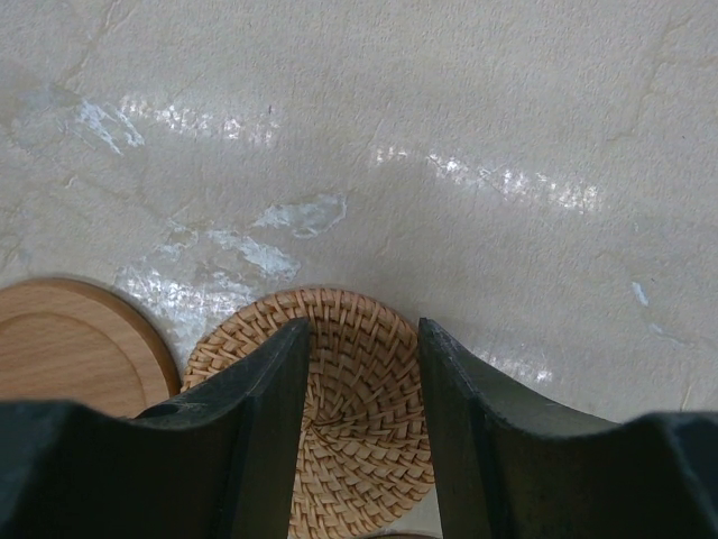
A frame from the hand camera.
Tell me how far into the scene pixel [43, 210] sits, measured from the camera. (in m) That's 0.157 m.
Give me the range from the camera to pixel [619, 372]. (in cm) Maybe 15.5 cm.
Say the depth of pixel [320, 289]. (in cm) Roughly 15.4 cm.
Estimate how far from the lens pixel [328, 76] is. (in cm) 14.4 cm, roughly.
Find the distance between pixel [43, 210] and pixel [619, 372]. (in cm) They're about 21.4 cm apart.
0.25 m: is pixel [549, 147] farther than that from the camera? no
